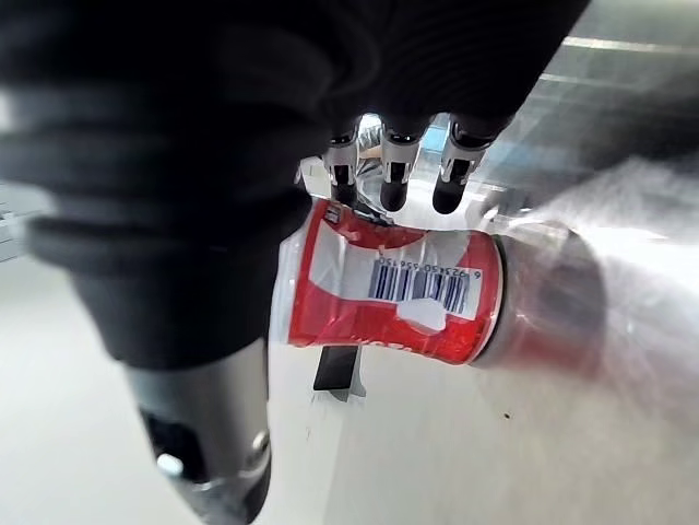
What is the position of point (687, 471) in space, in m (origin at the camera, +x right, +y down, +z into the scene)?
(0.079, 0.045, 0.073)

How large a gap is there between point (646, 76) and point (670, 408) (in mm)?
105

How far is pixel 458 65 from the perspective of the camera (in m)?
0.073

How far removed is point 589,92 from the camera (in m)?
0.135

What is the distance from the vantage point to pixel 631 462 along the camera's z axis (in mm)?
87

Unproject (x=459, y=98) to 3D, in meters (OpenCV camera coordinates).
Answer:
(0.030, -0.044, 0.083)

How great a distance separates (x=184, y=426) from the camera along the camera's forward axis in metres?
0.066

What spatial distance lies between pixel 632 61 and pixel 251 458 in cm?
17.4

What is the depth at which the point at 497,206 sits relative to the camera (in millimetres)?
193

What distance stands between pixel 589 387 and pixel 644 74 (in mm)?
106

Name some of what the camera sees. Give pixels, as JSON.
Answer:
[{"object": "white label", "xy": [424, 287]}, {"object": "gum tub", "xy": [394, 295]}]

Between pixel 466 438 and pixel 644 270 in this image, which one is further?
pixel 466 438

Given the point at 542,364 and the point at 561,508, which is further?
the point at 542,364

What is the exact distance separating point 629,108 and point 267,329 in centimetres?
14.2

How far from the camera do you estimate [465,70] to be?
0.245 ft

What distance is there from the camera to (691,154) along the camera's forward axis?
8.9cm

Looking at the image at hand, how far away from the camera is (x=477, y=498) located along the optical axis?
0.495ft

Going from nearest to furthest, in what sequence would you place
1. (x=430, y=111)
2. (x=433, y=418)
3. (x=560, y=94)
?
(x=430, y=111) < (x=560, y=94) < (x=433, y=418)
